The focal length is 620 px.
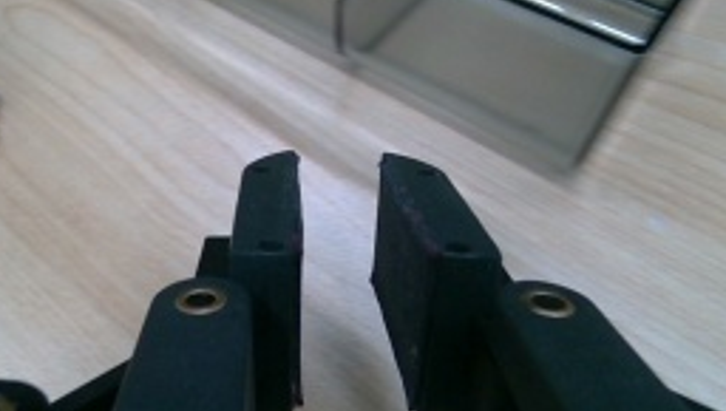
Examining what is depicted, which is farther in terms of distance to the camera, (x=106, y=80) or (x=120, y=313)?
(x=106, y=80)

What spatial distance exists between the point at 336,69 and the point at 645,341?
0.308 ft

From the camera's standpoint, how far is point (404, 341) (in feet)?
0.28

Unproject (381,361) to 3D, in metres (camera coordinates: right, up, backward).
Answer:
(0.003, -0.030, -0.121)

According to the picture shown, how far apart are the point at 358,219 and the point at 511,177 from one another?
3.7cm

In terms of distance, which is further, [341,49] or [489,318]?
[341,49]

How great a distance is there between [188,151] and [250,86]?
0.03 meters

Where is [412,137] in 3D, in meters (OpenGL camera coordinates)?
(0.011, 0.017, -0.151)

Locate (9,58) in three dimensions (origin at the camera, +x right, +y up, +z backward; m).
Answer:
(-0.098, 0.041, -0.160)

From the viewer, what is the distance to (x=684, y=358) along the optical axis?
0.12m

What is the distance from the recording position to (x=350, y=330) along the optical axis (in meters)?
0.12

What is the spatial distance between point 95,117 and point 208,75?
3.1cm

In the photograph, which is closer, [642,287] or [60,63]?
[642,287]

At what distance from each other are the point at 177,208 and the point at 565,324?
0.09 m

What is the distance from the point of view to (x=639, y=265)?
0.14 meters

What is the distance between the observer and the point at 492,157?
149mm

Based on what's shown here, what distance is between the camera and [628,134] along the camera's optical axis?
6.07 inches

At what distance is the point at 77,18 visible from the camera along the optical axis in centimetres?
16.9

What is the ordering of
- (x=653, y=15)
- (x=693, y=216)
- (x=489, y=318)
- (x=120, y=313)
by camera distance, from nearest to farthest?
1. (x=489, y=318)
2. (x=120, y=313)
3. (x=693, y=216)
4. (x=653, y=15)

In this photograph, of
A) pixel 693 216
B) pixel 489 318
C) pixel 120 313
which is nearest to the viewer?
pixel 489 318

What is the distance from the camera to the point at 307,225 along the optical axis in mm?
136

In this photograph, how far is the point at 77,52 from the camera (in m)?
0.16

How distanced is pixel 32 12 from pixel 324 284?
4.83 inches
